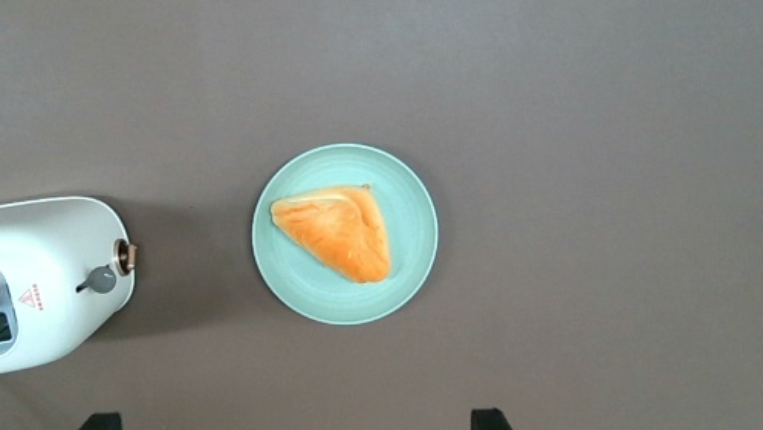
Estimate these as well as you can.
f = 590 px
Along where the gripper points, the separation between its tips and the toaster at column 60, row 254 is 35 cm.
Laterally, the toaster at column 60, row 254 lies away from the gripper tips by 24 cm to the left.
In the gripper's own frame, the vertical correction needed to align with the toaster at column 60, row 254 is 4 cm down.
